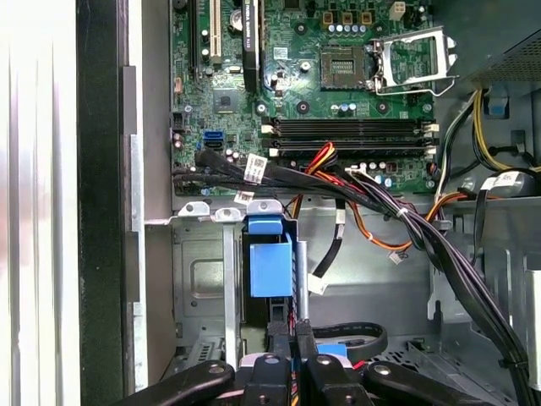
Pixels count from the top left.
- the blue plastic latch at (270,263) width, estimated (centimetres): 2.0
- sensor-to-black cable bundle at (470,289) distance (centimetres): 20.6
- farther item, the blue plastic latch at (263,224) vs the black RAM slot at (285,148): black RAM slot
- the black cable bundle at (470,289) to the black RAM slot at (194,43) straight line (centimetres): 28.9
